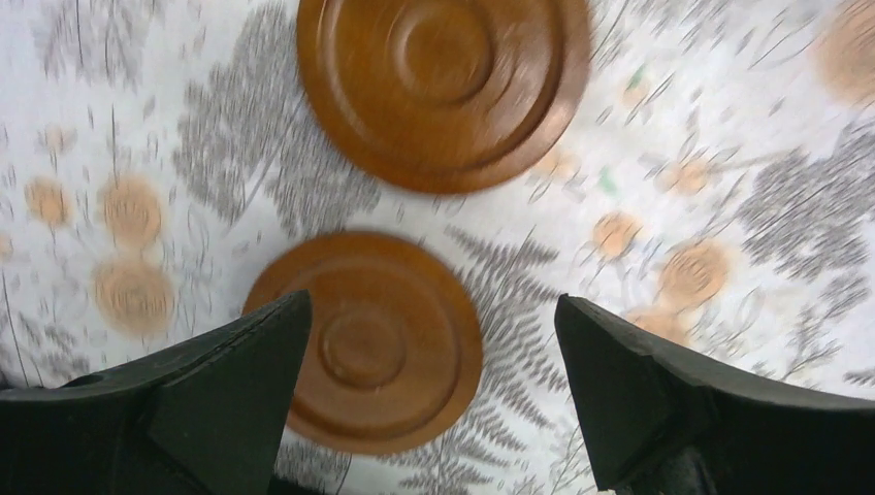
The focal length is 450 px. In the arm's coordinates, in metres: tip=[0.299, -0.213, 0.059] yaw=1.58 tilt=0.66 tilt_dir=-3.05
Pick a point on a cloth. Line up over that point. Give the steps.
Cloth: pixel (687, 216)
Where the gripper would land: (441, 272)
Offset right in the picture ≈ 0.102 m
Offset up in the picture ≈ 0.026 m
Picture right, in the arm's axes = (cos(yaw), sin(yaw)) = (cos(1.58), sin(1.58)) = (-0.009, 1.000)
Picture up, in the arm's axes = (-sin(yaw), cos(yaw)) = (-1.000, -0.009)
Move = offset right * picture right + offset up * picture up = 0.102 * (-0.009, 1.000) + 0.026 * (-1.000, -0.009) = (-0.027, 0.102) m
Target = tip + move = (0.299, -0.213) + (-0.027, 0.102) = (0.272, -0.111) m
Distance to move = sqrt((-0.027)^2 + 0.102^2) = 0.106 m
Already lined up (within 0.02 m)? 0.106 >= 0.02, so no
